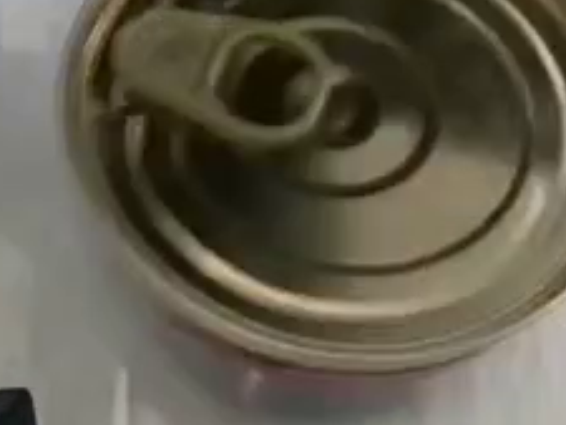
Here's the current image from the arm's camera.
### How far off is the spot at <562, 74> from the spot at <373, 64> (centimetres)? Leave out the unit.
3.1

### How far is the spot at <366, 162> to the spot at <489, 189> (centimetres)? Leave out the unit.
2.0

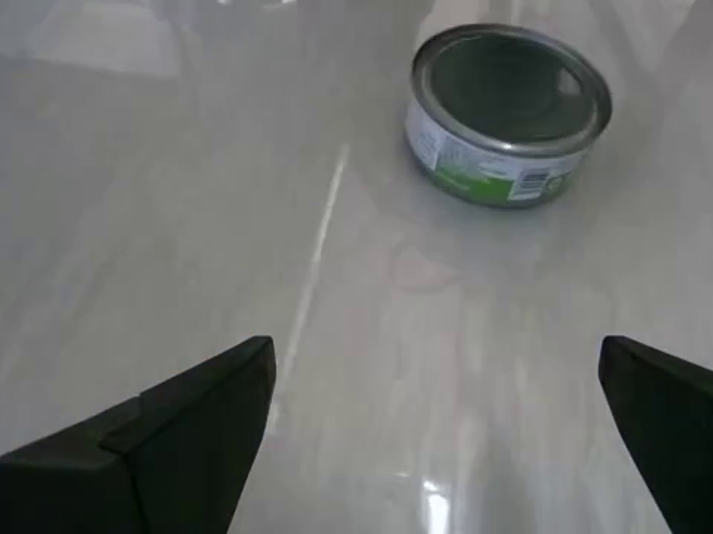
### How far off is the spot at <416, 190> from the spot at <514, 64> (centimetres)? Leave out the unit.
7.0

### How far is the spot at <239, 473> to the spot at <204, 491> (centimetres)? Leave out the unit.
1.3

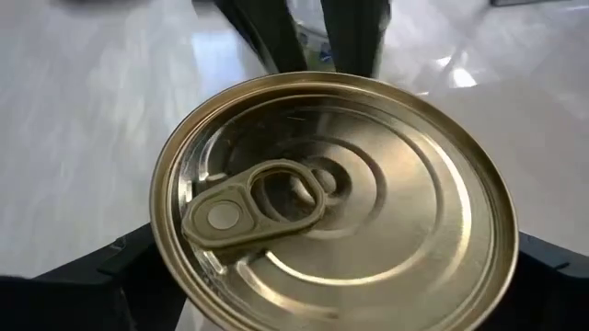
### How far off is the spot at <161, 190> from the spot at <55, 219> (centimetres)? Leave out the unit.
12.7

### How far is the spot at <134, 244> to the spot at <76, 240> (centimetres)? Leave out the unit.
11.5

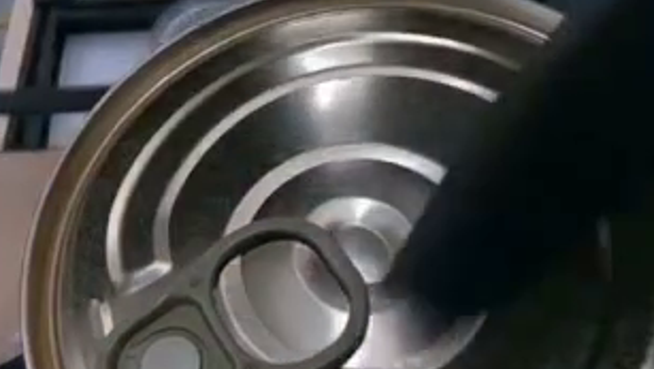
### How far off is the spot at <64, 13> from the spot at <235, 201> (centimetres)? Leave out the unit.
44.6

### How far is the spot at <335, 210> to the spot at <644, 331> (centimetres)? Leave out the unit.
4.1

